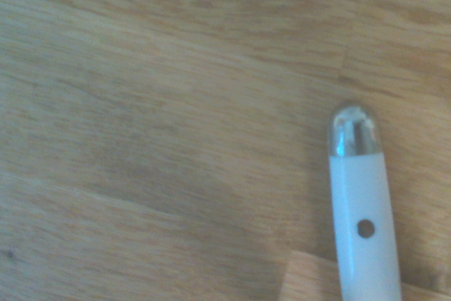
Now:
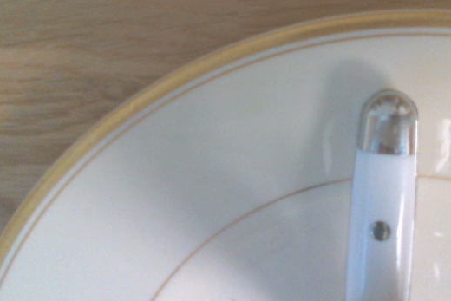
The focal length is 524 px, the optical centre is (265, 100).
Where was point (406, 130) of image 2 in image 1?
moved
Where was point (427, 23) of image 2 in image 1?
out of view
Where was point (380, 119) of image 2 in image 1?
moved
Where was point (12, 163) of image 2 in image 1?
out of view
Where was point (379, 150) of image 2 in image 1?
moved
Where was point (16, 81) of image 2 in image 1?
out of view
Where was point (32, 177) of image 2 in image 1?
out of view
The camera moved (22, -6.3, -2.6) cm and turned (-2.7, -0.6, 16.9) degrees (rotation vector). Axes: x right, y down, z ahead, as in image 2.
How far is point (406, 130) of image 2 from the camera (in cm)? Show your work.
Same point in image 1: it moved, so can't triangulate
Estimated depth ≈ 13.3 cm
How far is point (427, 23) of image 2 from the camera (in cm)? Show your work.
Same point in image 1: out of view, so can't triangulate
Estimated depth ≈ 12.8 cm
